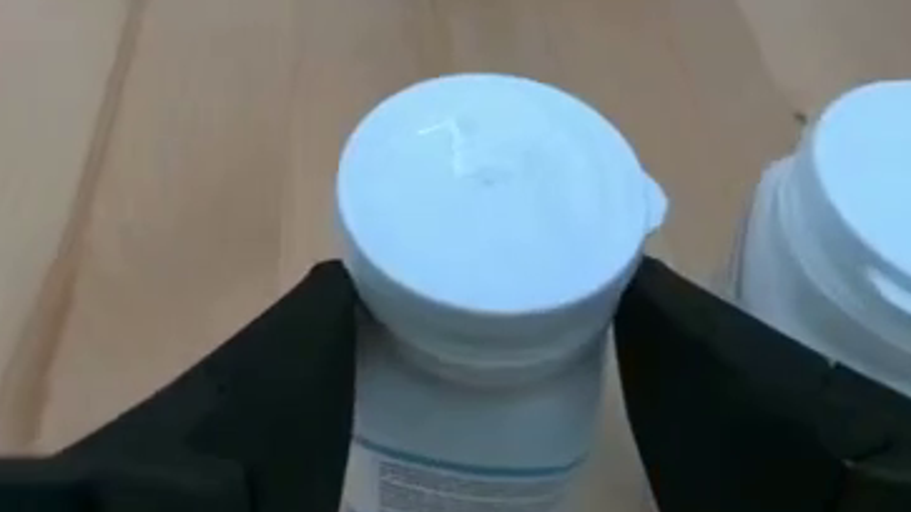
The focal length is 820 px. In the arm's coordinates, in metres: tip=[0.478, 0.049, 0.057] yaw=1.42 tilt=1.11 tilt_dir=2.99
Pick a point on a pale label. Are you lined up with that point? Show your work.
Pale label: at (465, 500)
Spot straight below the gripper: (480, 292)
Error right in the picture ≈ -0.001 m
Error up in the picture ≈ -0.018 m
Picture right, in the arm's axes = (cos(yaw), sin(yaw)) = (cos(1.42), sin(1.42)) = (0.150, 0.989)
Picture up, in the arm's axes = (-sin(yaw), cos(yaw)) = (-0.989, 0.150)
Move = error right × picture right + error up × picture up = -0.001 × (0.150, 0.989) + (-0.018) × (-0.989, 0.150) = (0.018, -0.004) m
Goal = tip + move = (0.478, 0.049) + (0.018, -0.004) = (0.496, 0.045) m
Length of the move = √(0.018² + (-0.004)²) = 0.018 m
Lined up (within 0.02 m)? 0.018 < 0.02, so yes
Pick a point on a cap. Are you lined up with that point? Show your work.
Cap: at (493, 199)
Spot straight below the gripper: (480, 292)
Error right in the picture ≈ 0.001 m
Error up in the picture ≈ 0.004 m
Picture right, in the arm's axes = (cos(yaw), sin(yaw)) = (cos(1.42), sin(1.42)) = (0.150, 0.989)
Picture up, in the arm's axes = (-sin(yaw), cos(yaw)) = (-0.989, 0.150)
Move = error right × picture right + error up × picture up = 0.001 × (0.150, 0.989) + 0.004 × (-0.989, 0.150) = (-0.004, 0.002) m
Goal = tip + move = (0.478, 0.049) + (-0.004, 0.002) = (0.474, 0.051) m
Length of the move = √((-0.004)² + 0.002²) = 0.004 m
Lined up (within 0.02 m)? 0.004 < 0.02, so yes
